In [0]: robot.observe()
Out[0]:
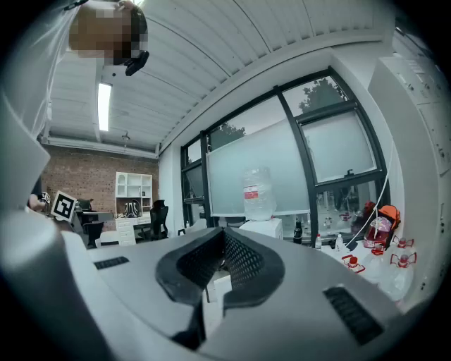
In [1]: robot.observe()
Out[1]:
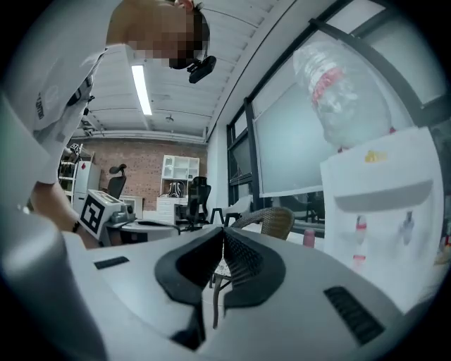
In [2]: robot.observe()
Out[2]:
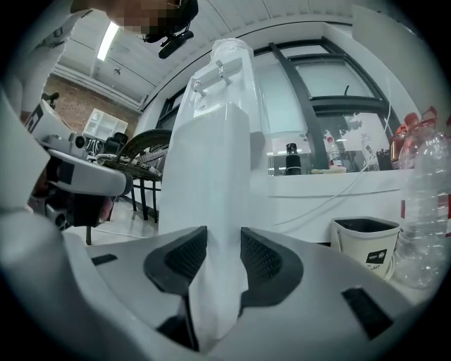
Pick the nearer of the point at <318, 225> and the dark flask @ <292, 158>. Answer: The point at <318, 225>
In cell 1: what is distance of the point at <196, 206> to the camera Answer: ~6.0 feet
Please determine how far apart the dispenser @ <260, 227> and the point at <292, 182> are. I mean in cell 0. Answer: ~2.5 feet
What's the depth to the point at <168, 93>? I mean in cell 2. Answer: ~6.6 feet
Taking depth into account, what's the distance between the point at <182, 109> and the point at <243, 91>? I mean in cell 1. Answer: ~5.0 feet
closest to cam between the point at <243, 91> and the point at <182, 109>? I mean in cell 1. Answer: The point at <243, 91>
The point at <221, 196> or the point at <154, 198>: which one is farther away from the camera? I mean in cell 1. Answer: The point at <154, 198>
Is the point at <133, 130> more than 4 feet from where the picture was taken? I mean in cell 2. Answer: Yes
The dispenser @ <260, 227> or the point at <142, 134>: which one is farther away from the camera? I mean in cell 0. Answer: The point at <142, 134>
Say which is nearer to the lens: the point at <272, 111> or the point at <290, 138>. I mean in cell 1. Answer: The point at <290, 138>
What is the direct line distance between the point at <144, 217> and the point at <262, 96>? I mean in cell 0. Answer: ~11.4 feet
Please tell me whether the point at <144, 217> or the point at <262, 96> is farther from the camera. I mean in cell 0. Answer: The point at <144, 217>
